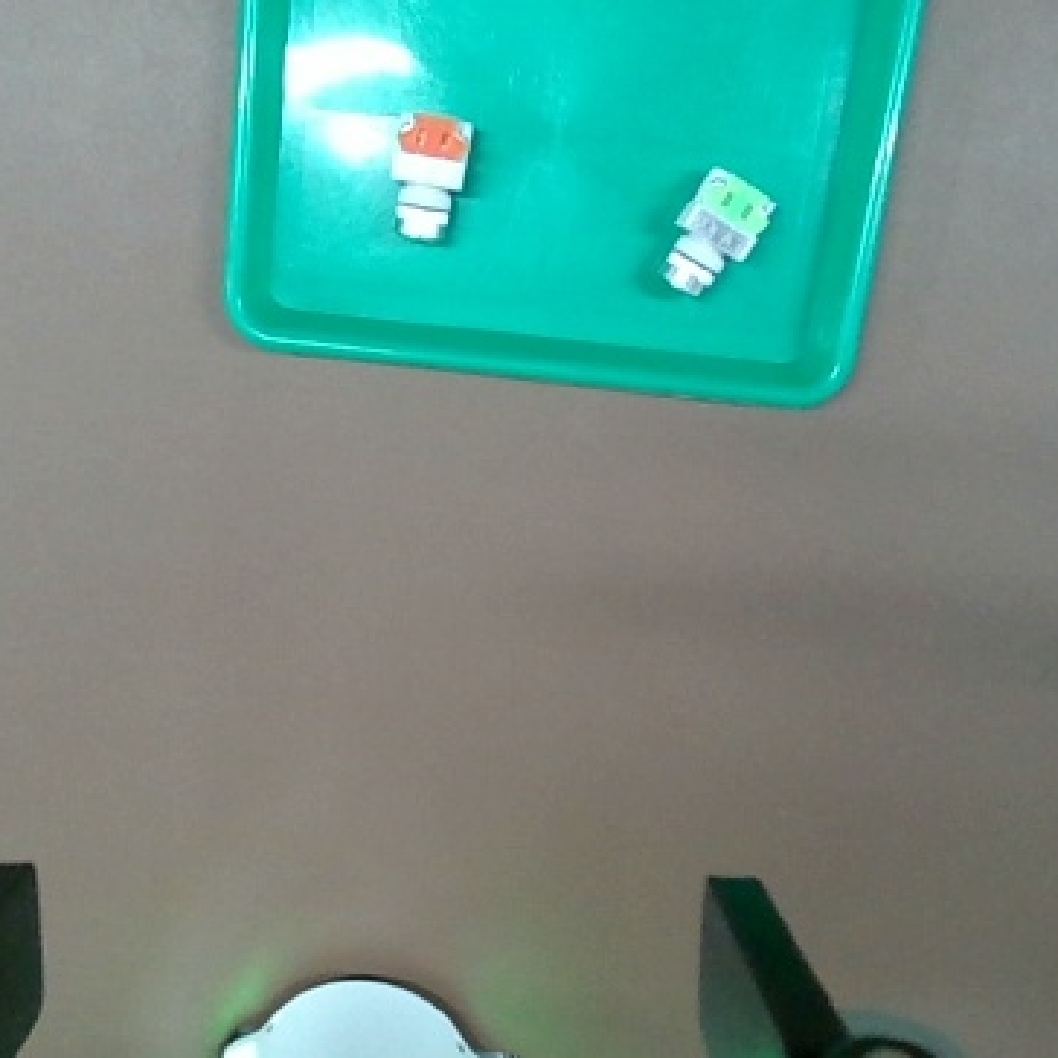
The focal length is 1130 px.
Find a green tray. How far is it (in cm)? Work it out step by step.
Location: (637, 30)
Opposite edges: (240, 90), (891, 153)
Size in pixels = sqrt((891 - 240)**2 + (153 - 90)**2) = 654 px
True size ~ 33.3 cm
Depth = focal length * true size / size in pixels = 1130 * 33.3 / 654 = 57.5 cm
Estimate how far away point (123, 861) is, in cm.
72.1
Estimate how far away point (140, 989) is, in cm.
74.7
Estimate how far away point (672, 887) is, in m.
0.708
